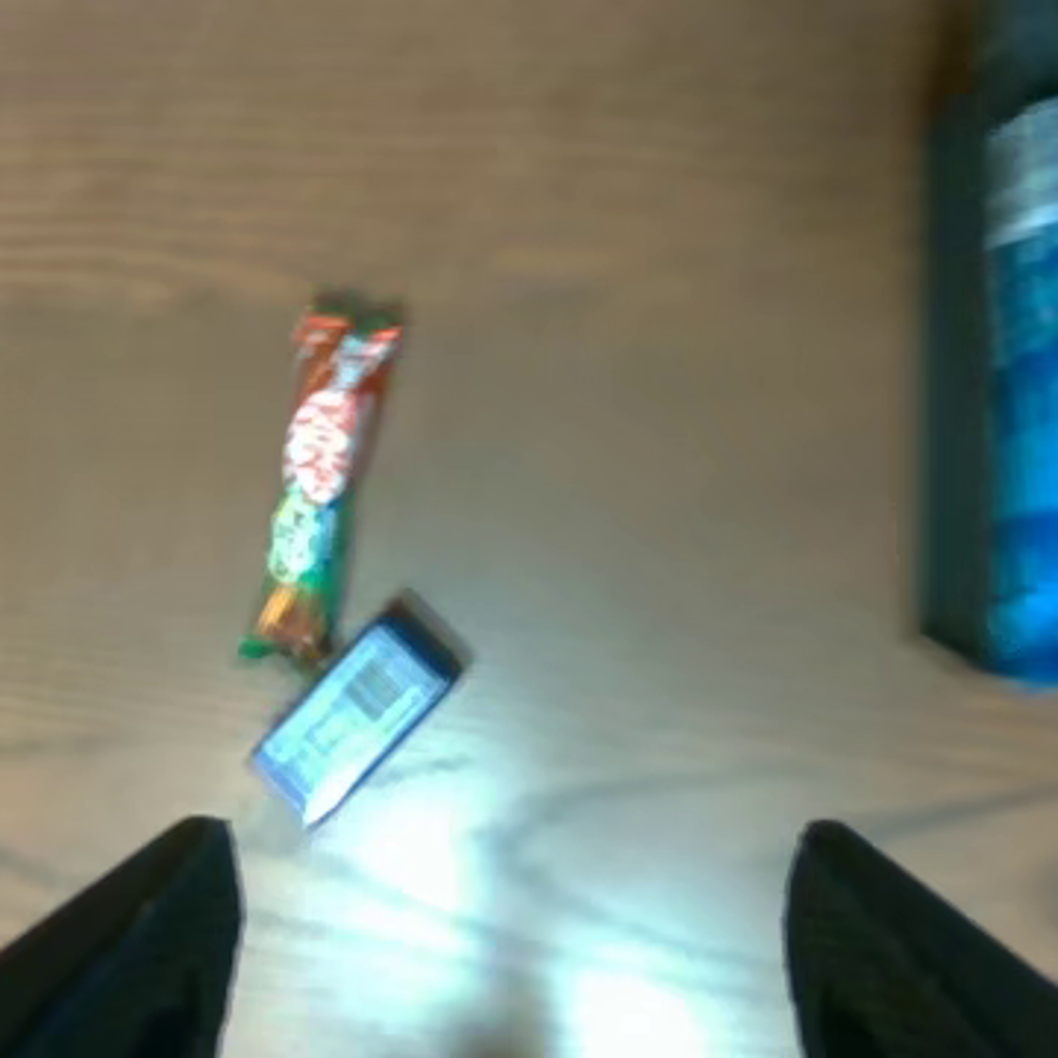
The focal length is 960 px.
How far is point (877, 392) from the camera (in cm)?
34.8
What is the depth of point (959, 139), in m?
0.32
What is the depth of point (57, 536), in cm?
40.0
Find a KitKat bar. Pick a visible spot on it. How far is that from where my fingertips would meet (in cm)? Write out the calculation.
Where the fingertips would meet: pixel (494, 867), depth ≈ 9.5 cm
KitKat bar: pixel (351, 333), depth ≈ 36.6 cm
Forward = object depth - fingertip depth = 36.6 - 9.5 = 27.1 cm
Right of the fingertips ≈ -5.8 cm
Down from the fingertips ≈ -10.9 cm
Total distance = sqrt(forward^2 + right^2 + down^2) = sqrt(27.1^2 + (-5.8)^2 + (-10.9)^2) = 29.8 cm
